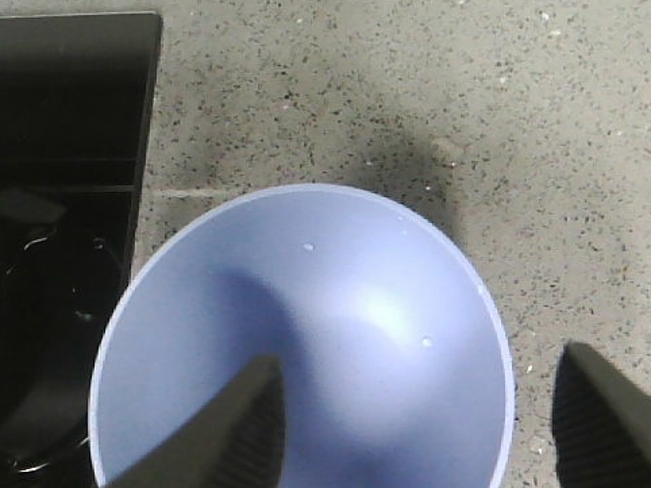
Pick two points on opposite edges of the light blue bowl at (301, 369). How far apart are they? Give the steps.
Actual size ≈ 14.7 cm
Opposite edges: (93, 370), (512, 370)
Size in the image = 512 − 93 = 419 px
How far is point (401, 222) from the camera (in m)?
0.245
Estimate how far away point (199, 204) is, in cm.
32.7
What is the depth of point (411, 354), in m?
0.289
